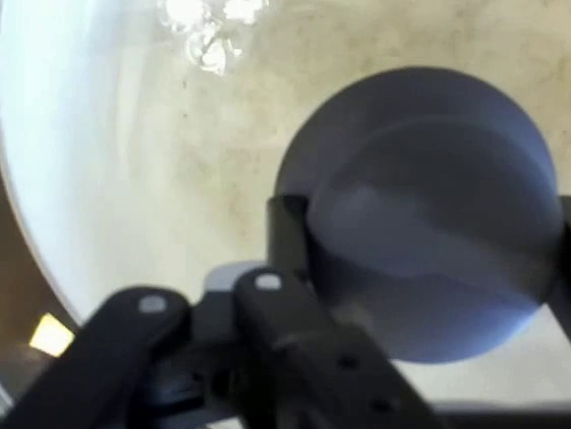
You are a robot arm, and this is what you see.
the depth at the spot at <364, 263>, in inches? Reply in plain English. I'd say 6.0 inches.
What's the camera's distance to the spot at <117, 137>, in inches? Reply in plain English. The camera is 11.1 inches from the spot at <117, 137>.
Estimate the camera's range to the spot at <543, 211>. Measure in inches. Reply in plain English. Somewhere near 6.0 inches.
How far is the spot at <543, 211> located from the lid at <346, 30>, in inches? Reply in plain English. approx 6.0 inches
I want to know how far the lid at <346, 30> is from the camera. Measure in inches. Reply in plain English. That's 11.2 inches.
